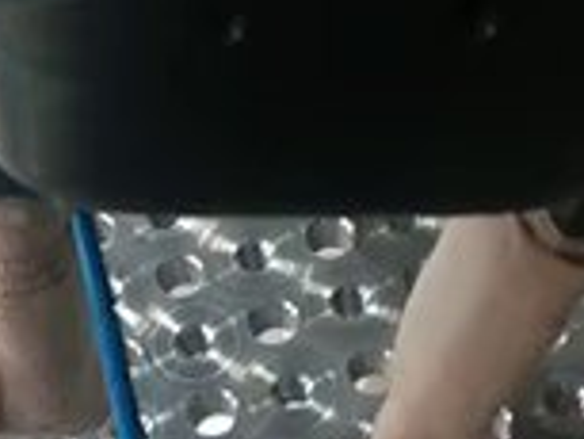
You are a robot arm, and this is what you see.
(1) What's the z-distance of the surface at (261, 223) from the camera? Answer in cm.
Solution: Along the camera's viewing axis, the surface at (261, 223) is 21.5cm out.
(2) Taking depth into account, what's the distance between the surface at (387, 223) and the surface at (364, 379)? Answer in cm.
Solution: The Euclidean distance from the surface at (387, 223) to the surface at (364, 379) measures 3.0cm.
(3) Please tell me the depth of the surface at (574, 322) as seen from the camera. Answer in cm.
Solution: The surface at (574, 322) appears at a camera distance of 20.0cm.
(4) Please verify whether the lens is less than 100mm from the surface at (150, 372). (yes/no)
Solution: no
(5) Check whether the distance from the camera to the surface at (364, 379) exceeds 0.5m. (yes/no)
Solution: no
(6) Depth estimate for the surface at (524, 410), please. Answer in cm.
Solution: From the viewpoint of this photo, the surface at (524, 410) is 19.2cm away.
